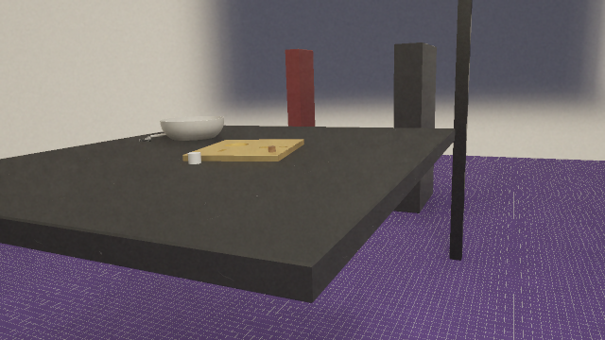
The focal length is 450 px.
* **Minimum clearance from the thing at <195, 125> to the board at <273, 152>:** 4 inches
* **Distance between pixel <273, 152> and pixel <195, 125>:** 12 inches
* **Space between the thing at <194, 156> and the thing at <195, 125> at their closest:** 11 inches
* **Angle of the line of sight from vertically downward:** 79 degrees
